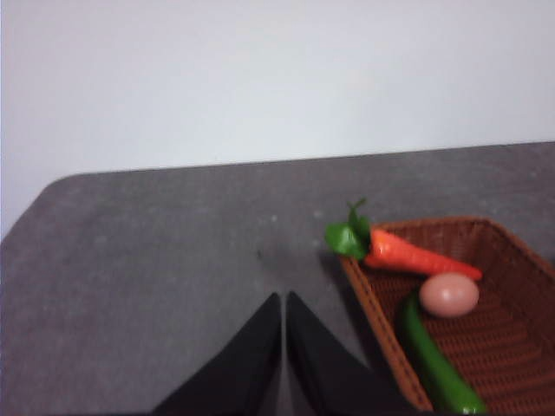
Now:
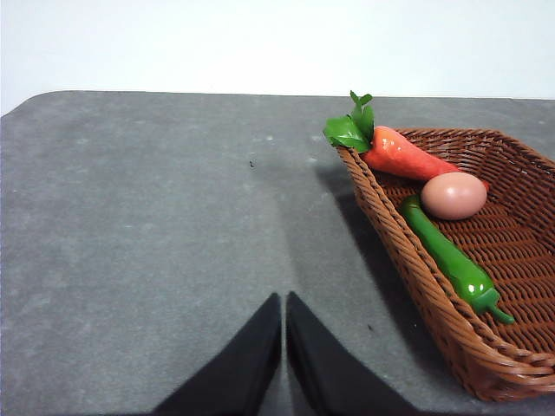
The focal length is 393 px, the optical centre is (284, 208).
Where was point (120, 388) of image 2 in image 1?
out of view
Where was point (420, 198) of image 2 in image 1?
[417, 297]
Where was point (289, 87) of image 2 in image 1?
[288, 153]
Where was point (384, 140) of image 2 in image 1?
[380, 245]
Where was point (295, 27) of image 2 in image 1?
[290, 101]
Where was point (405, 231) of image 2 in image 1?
[403, 366]
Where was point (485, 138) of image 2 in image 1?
[476, 225]
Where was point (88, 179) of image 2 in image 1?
[110, 288]
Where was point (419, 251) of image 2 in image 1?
[416, 391]
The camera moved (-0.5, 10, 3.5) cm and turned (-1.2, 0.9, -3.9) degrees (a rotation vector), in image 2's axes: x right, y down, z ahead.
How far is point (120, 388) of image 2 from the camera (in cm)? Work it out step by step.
Match in image 1: out of view, so can't triangulate
Depth ≈ 22.7 cm
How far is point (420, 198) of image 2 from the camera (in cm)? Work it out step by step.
Match in image 1: (417, 297)
Lens distortion: small
With the camera's turn undone = (417, 297) rotated by (1.2, -0.9, 3.9) degrees = (404, 296)
Shift in y = 296 − 198 = 98 px
Pixels from centre = 296 − 208 = 88 px
Depth = (focal length × move down − pixels from centre × move ahead) ÷ shift = (393 × 10 − 88 × 3.5) ÷ 98 = (3930 − 308) ÷ 98 = 3622 ÷ 98 = 37.0 cm
